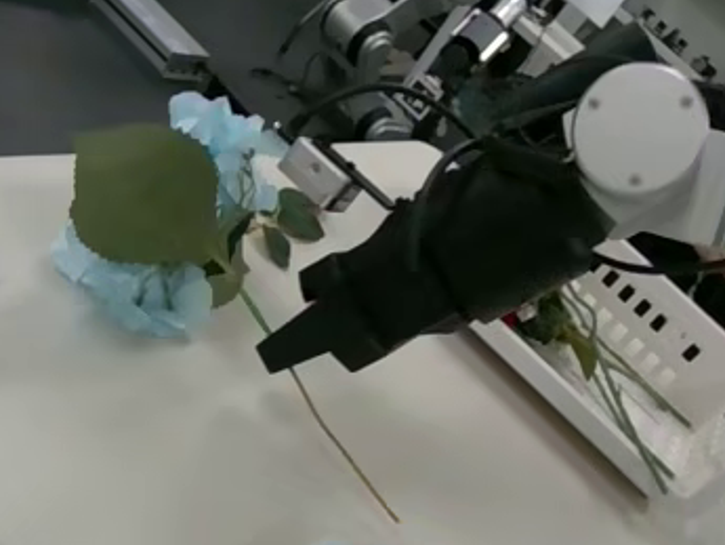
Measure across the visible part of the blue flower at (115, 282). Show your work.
Physical size ~ 9.8 cm
Endpoints: (56, 262), (209, 314)
Size in the image = sqrt((209 - 56)**2 + (314 - 262)**2) = 162 px
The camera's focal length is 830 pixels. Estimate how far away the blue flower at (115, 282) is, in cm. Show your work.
Depth = focal length * physical size / size in the image = 830 * 9.8 / 162 = 50.2 cm
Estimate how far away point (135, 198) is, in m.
0.458
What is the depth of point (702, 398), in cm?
94.1
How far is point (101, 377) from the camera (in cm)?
47.0
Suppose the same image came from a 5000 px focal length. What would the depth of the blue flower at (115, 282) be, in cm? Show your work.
Depth = focal length * physical size / size in the image = 5000 * 9.8 / 162 = 302.5 cm
